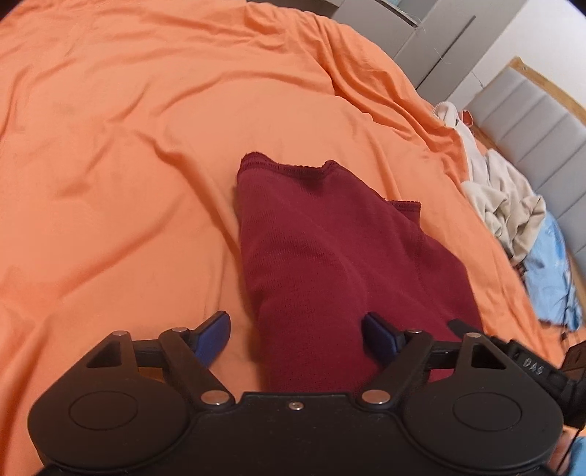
Estimate the true distance between the orange bedspread seen at column 147, row 147 and the dark red garment seen at column 330, row 256. A rough figure will do. Write numbers in words.
One hundred eighty-eight millimetres
Tell me the distance between the camera and the dark red garment seen at column 330, row 256. A rough figure will do. Write numbers in words.
One hundred sixty-five millimetres
i need the depth for the orange bedspread seen at column 147, row 147
A rough figure will do. Write numbers in words.
Two hundred six millimetres
Is the gap between the camera and the point at column 205, row 346 smaller than 70 millimetres?
Nope
